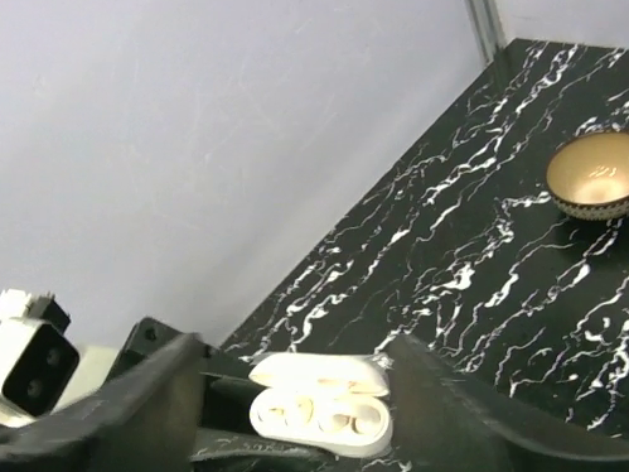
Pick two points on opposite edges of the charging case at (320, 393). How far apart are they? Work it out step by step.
Actual size ≈ 4.1 cm
Edges: (318, 446), (323, 354)
Size in pixels = sqrt((323 - 318)^2 + (446 - 354)^2) = 92 px
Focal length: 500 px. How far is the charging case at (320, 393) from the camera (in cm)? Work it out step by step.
Distance from the camera = focal length * actual size / size in pixels = 500 * 4.1 / 92 = 22.3 cm
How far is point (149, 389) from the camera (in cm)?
9.9
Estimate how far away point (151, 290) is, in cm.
71.8
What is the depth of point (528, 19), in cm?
77.1
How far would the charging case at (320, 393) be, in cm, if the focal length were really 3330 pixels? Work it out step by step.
Distance from the camera = focal length * actual size / size in pixels = 3330 * 4.1 / 92 = 148.4 cm
